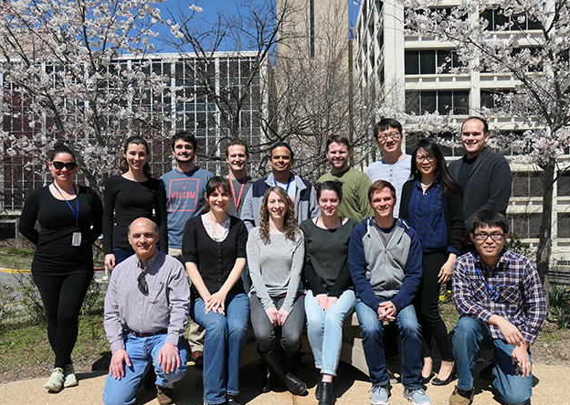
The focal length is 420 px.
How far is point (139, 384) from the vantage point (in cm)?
335

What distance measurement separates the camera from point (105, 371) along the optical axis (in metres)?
4.22

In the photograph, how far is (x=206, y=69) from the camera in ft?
33.5

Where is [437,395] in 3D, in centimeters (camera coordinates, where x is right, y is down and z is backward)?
(127, 161, -343)

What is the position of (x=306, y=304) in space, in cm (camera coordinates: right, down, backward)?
(19, 89, -359)

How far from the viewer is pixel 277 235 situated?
3.75 meters

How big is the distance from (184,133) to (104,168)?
4.04 m

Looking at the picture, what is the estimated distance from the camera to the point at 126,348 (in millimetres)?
3398

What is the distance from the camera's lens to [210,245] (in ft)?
12.1

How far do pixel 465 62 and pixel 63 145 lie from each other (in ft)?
25.3

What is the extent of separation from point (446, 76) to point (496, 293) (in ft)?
90.4

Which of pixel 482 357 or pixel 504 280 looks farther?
pixel 482 357

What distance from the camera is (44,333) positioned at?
18.9 feet

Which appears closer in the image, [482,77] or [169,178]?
[169,178]

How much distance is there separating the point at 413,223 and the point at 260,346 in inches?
69.2

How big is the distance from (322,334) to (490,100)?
77.0 feet

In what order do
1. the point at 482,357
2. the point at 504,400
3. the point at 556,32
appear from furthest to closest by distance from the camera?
the point at 556,32
the point at 482,357
the point at 504,400

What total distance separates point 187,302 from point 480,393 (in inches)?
103

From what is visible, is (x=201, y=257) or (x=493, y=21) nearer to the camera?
(x=201, y=257)

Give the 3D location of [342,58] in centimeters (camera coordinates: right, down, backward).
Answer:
(155, -388, -1136)

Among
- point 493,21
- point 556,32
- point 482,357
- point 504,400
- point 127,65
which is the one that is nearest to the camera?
point 504,400

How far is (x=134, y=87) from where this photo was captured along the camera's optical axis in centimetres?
972

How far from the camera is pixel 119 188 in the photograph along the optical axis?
13.0 ft
